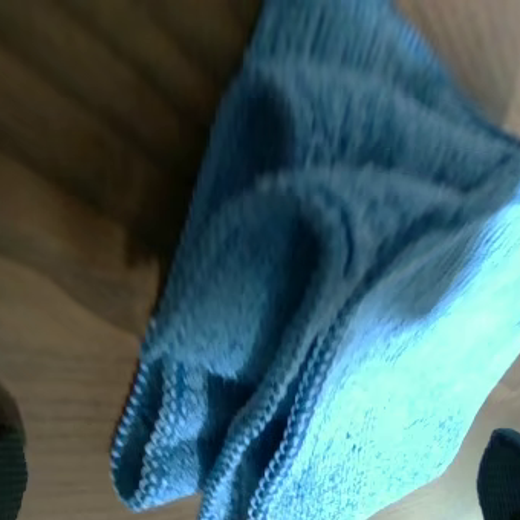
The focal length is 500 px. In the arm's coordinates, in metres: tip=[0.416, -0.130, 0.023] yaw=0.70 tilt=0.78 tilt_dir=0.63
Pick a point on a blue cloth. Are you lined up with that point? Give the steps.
Blue cloth: at (390, 234)
Where the gripper would land if lowered straight down: (189, 408)
Error right in the picture: about 0.031 m
Error up in the picture: about 0.038 m
Picture right, in the arm's axes = (cos(yaw), sin(yaw)) = (cos(0.70), sin(0.70)) = (0.765, 0.644)
Picture up, in the arm's axes = (-sin(yaw), cos(yaw)) = (-0.644, 0.765)
Move = error right * picture right + error up * picture up = 0.031 * (0.765, 0.644) + 0.038 * (-0.644, 0.765) = (-0.001, 0.049) m
Goal = tip + move = (0.416, -0.130) + (-0.001, 0.049) = (0.415, -0.081) m
Length of the move = sqrt((-0.001)^2 + 0.049^2) = 0.049 m
Lined up (within 0.02 m)? 0.049 >= 0.02, so no
